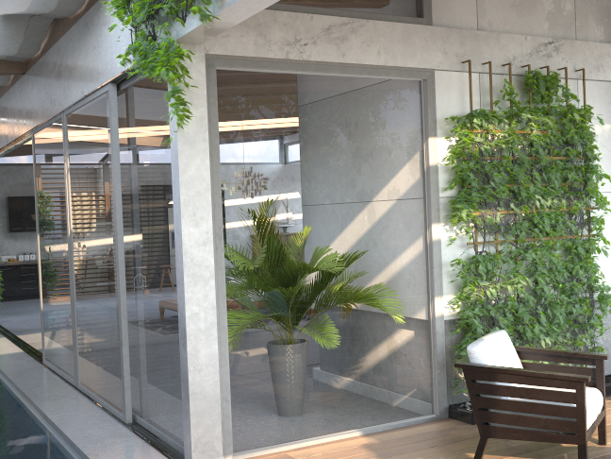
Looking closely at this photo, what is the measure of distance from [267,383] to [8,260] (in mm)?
14660

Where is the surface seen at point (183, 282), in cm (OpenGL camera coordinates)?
(-77, -34, -539)

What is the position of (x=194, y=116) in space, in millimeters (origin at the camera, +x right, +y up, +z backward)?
(-655, 670, -5043)

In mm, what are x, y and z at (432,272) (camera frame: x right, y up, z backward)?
(961, -325, -6282)

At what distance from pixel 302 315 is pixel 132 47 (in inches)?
82.1

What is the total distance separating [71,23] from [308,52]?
319 cm

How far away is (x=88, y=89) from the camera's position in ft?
24.3

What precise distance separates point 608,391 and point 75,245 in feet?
16.6

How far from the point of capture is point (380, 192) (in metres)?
6.10

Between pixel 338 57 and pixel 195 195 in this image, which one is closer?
pixel 195 195

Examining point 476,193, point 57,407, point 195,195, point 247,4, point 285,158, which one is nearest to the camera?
point 247,4

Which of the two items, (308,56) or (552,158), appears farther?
(552,158)

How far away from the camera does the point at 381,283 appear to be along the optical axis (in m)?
6.10

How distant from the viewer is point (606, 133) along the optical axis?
23.4 ft

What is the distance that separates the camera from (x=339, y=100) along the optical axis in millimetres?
5952

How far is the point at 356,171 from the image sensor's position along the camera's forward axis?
237 inches

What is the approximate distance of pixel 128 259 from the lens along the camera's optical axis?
688 centimetres

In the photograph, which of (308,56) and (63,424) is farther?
(63,424)

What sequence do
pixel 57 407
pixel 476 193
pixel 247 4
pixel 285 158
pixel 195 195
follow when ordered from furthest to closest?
pixel 57 407 → pixel 476 193 → pixel 285 158 → pixel 195 195 → pixel 247 4

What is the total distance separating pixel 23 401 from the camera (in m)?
8.27

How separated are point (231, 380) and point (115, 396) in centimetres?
194

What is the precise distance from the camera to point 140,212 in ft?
21.4

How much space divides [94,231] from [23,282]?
12.3 m
